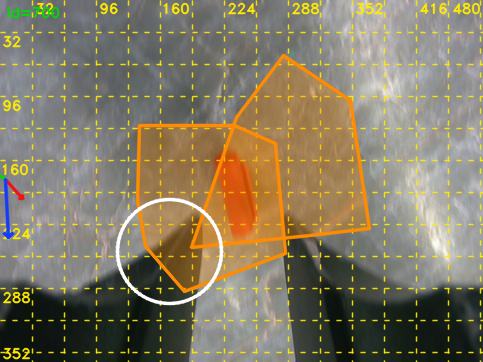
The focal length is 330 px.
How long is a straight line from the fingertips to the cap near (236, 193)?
Distance is 1.4 centimetres.
